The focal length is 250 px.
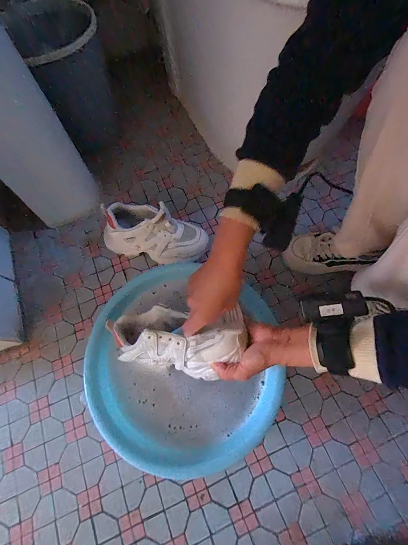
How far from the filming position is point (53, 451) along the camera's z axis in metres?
0.486

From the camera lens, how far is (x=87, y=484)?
0.469 m

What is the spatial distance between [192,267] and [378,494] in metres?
0.523

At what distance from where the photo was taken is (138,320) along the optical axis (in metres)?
0.465

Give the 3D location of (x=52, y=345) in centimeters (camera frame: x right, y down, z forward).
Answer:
(-33.9, 16.1, 55.8)

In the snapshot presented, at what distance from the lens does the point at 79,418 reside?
1.656 feet

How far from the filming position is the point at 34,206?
0.588m

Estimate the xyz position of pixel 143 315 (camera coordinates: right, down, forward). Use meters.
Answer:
(-0.113, 0.079, 0.466)

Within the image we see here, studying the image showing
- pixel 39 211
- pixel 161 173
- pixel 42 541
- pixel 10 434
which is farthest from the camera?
pixel 161 173

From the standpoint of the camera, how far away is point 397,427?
49.1 centimetres

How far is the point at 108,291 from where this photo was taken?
1.988 feet

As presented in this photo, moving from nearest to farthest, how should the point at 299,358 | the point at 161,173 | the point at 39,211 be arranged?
the point at 299,358 → the point at 39,211 → the point at 161,173

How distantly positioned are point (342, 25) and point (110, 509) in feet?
2.432

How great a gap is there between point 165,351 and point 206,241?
10.82 inches

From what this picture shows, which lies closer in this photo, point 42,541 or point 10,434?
point 42,541

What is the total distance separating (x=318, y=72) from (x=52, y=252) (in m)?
0.625

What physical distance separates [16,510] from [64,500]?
0.087 meters

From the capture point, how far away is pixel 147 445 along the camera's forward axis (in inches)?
16.25

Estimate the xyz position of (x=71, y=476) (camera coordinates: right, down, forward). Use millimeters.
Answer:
(-249, 382, 474)

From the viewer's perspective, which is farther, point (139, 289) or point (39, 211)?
point (39, 211)

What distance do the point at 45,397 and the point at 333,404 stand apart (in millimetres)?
587

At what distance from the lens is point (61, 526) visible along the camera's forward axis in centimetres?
45.0

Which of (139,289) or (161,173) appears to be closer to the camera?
(139,289)
